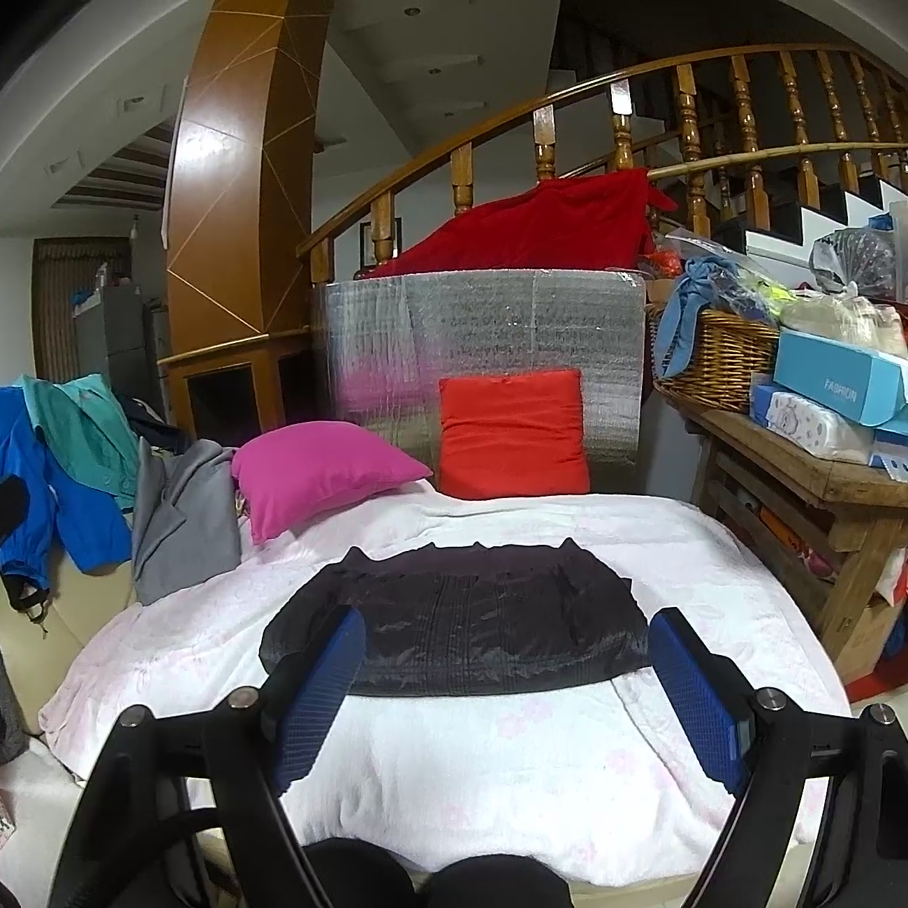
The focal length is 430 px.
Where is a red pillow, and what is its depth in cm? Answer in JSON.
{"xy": [513, 433], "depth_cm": 116.3}
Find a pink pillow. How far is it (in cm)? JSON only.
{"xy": [320, 468], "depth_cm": 81.3}
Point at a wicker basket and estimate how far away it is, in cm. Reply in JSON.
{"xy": [719, 356], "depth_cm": 80.6}
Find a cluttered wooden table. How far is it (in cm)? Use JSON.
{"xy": [865, 482], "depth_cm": 48.8}
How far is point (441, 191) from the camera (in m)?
3.703
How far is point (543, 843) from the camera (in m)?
0.313
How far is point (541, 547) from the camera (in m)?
0.782
